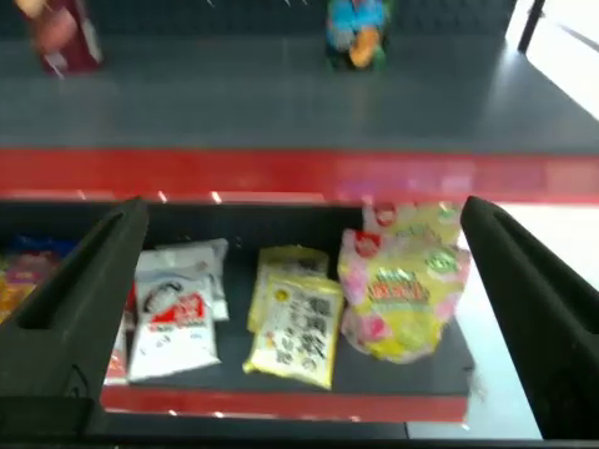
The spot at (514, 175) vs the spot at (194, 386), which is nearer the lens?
the spot at (514, 175)
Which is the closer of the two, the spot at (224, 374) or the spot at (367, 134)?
the spot at (367, 134)
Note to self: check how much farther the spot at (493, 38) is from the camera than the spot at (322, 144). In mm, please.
219 millimeters
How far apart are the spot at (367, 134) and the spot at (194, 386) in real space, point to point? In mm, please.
467 millimeters
